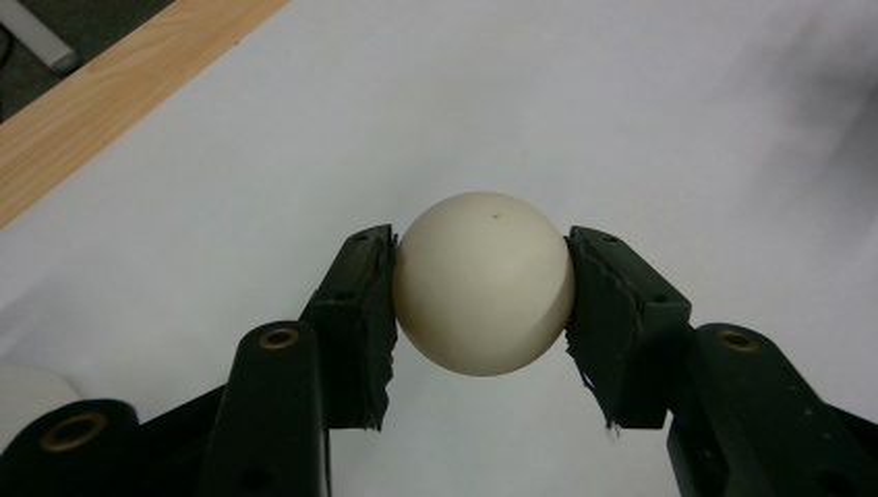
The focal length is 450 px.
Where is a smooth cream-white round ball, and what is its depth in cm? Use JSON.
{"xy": [483, 274], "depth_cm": 8.2}
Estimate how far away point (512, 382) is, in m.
0.24
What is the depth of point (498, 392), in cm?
24.2
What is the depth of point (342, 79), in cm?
31.8
